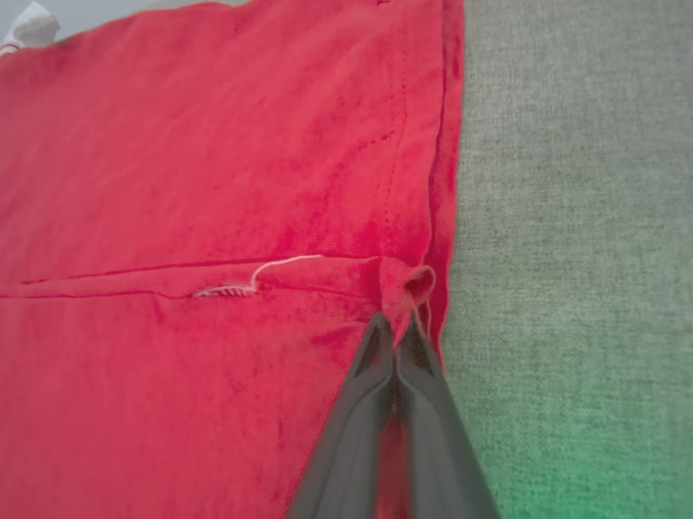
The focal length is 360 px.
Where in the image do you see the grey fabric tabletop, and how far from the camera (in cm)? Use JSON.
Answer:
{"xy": [650, 217], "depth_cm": 8.5}

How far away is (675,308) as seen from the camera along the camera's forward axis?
0.250 feet

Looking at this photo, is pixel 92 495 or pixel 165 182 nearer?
pixel 92 495

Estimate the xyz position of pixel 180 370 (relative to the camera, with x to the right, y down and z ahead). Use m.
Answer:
(-0.053, 0.036, 0.118)

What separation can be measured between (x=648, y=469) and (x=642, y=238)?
5.7 centimetres

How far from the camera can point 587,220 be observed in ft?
0.297

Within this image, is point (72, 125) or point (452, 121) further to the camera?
point (72, 125)

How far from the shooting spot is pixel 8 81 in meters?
0.228

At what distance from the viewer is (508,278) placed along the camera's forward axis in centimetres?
9.3

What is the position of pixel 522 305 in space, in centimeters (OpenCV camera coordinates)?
(4.7, 1.2, 8.9)

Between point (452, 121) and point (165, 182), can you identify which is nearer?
point (452, 121)

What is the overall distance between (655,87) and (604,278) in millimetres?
63

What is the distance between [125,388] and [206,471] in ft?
0.140

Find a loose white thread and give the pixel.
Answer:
(257,277)

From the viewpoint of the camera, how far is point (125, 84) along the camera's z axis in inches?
7.36

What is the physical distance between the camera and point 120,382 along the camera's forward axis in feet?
0.410

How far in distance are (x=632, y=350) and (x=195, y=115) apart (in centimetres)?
17.7

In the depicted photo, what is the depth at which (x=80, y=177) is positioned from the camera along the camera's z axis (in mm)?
175

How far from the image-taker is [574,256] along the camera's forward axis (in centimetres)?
8.9
